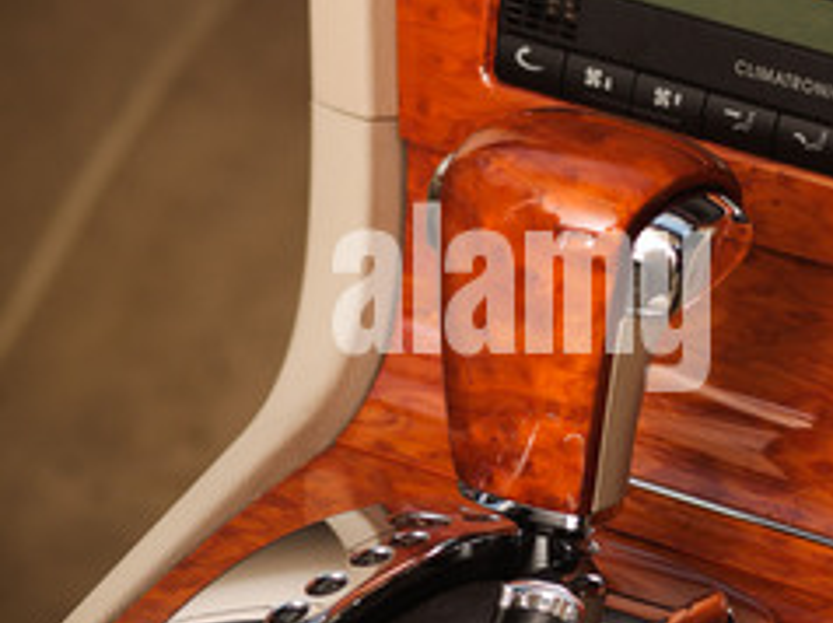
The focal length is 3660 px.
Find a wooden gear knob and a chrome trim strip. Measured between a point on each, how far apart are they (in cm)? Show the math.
Wooden gear knob: pixel (561, 299), depth ≈ 95.3 cm
Chrome trim strip: pixel (771, 526), depth ≈ 105.0 cm
Difference in the image plane ≈ 8.9 cm
Depth difference = 105.0 - 95.3 = 9.7 cm
Distance = √(difference in the image plane² + depth difference²) = √(8.9² + 9.7²) = 13.2 cm
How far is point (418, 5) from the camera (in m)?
1.083
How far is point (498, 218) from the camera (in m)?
0.961
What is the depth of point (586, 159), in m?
0.960
